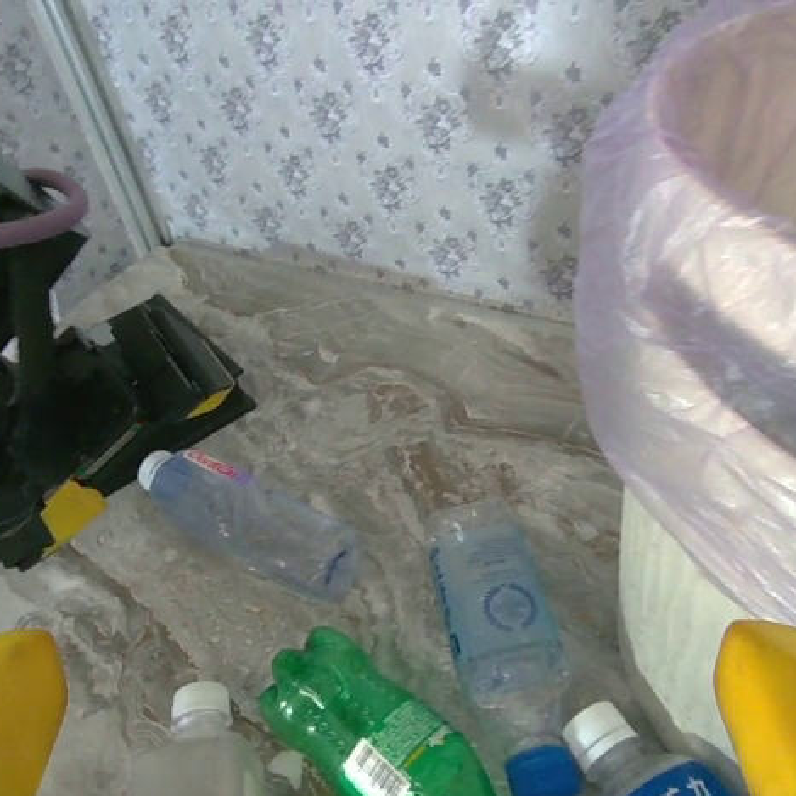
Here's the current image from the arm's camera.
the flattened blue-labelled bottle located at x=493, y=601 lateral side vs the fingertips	Right.
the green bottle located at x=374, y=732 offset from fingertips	Left: 0.5 centimetres, then down: 19.7 centimetres, then forward: 14.5 centimetres.
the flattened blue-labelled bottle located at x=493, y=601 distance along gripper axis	20.5 centimetres.
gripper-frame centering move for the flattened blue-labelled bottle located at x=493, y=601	Right: 5.8 centimetres, then down: 17.2 centimetres.
